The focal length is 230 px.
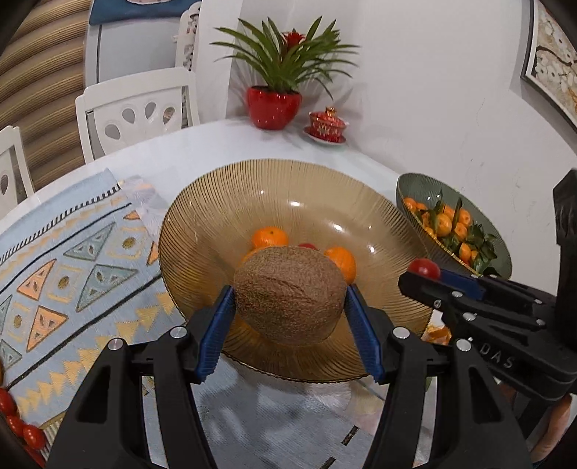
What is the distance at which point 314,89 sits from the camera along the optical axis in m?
0.585

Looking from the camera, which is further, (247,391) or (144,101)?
(144,101)

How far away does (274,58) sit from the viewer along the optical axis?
0.428 m

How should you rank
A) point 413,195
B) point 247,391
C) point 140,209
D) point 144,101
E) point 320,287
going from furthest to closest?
point 144,101, point 413,195, point 140,209, point 247,391, point 320,287

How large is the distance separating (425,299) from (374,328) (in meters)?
0.067

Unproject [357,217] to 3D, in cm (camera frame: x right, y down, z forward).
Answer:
(9.4, -2.3, 29.9)

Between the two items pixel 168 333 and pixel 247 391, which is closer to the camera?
pixel 168 333

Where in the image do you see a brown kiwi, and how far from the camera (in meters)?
(288, 295), 0.102 meters

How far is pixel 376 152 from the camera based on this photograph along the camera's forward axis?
57.1 cm

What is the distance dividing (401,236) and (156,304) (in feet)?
0.929

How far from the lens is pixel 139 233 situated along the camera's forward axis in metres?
0.228

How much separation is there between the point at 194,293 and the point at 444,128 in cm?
60.6

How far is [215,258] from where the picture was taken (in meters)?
0.226

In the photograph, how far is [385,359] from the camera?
66mm

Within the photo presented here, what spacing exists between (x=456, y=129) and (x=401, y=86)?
176 millimetres

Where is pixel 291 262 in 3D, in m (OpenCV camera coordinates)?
(0.001, 0.014, 0.111)

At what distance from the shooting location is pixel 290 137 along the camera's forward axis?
0.570 meters

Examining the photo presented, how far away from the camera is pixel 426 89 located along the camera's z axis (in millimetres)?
392
